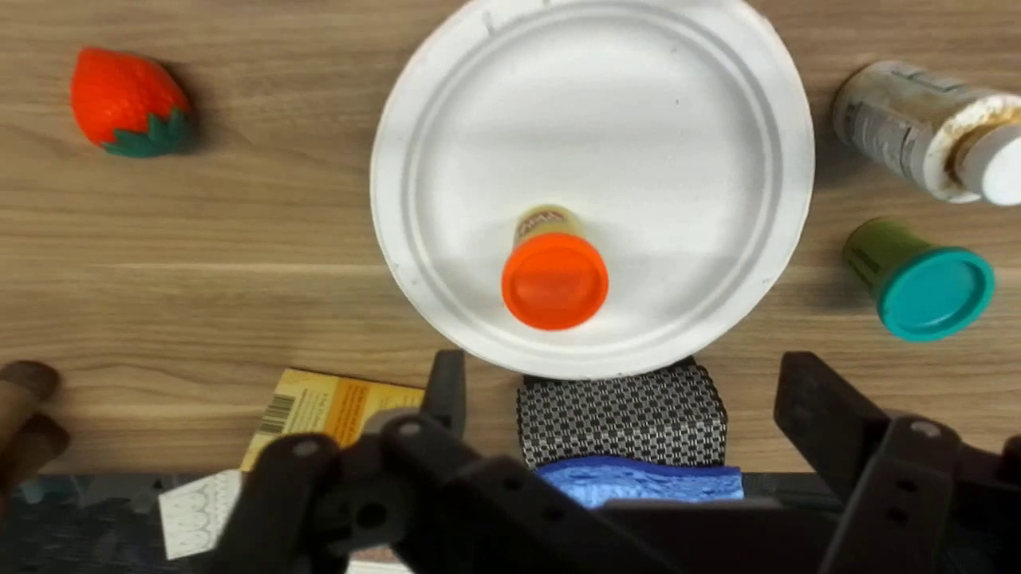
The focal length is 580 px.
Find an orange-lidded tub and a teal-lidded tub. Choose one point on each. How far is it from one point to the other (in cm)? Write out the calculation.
Orange-lidded tub: at (553, 270), depth ≈ 26.8 cm
Teal-lidded tub: at (920, 280), depth ≈ 27.7 cm
Offset across the image ≈ 17.4 cm
Depth offset = 27.7 - 26.8 = 0.9 cm
Total distance = sqrt(offset across the image^2 + depth offset^2) = sqrt(17.4^2 + 0.9^2) = 17.4 cm
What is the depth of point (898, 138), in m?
0.238
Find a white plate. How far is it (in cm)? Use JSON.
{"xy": [594, 144], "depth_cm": 29.4}
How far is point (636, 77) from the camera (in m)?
0.276
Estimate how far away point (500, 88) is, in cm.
27.8
